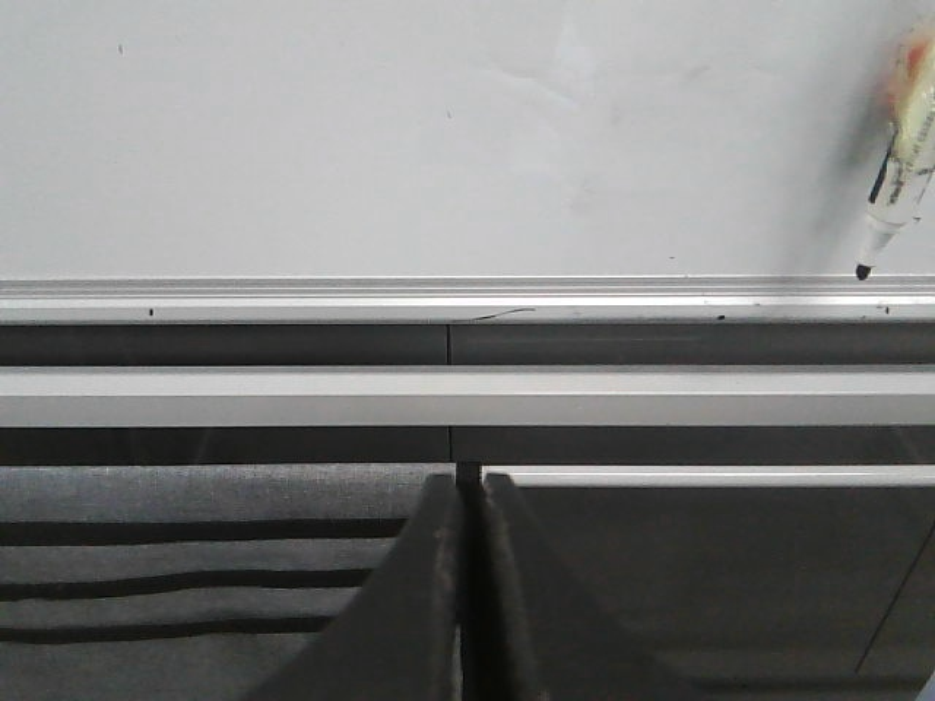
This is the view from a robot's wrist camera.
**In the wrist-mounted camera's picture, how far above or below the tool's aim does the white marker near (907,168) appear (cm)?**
Up by 3.7 cm

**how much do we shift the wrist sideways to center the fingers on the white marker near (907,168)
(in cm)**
Right by 14.0 cm

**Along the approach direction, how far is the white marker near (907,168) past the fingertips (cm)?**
13.1 cm

